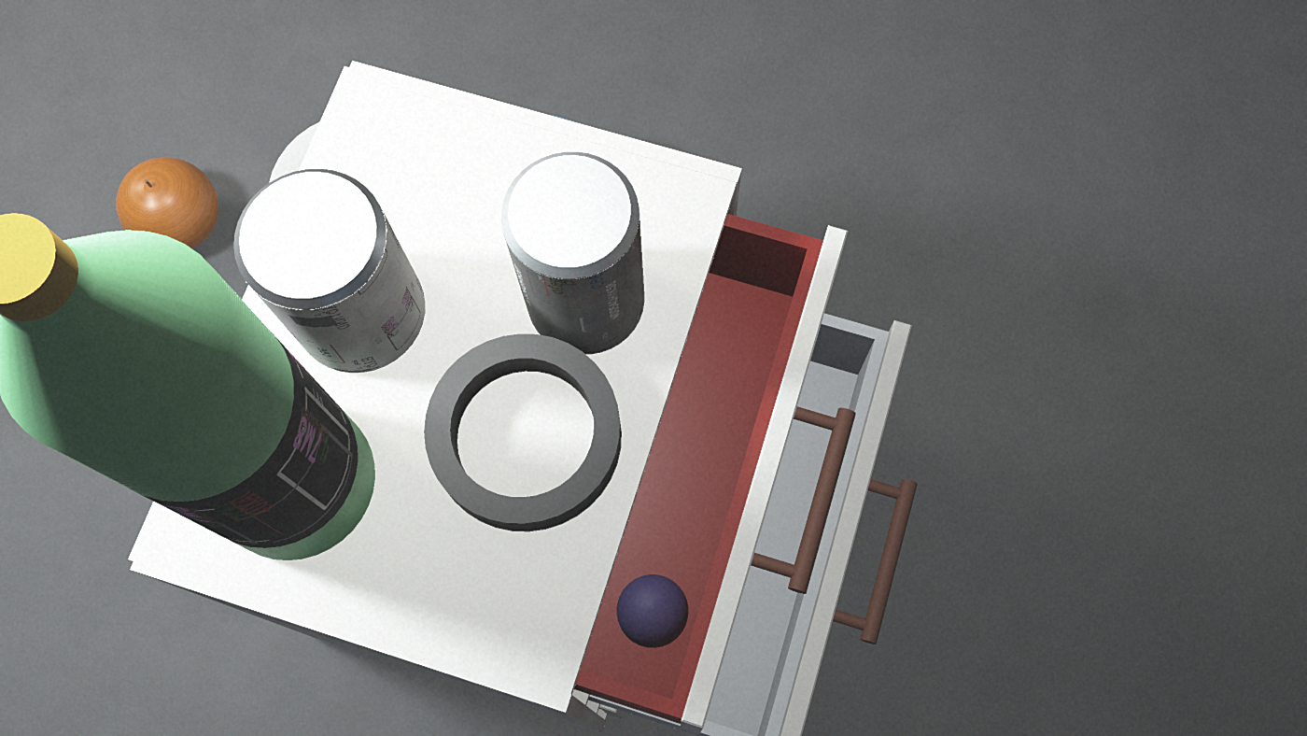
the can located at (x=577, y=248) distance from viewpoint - 23.3 inches
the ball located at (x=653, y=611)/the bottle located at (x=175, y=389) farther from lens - The ball
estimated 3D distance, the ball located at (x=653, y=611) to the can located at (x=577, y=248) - 9.5 inches
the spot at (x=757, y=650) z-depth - 34.5 inches
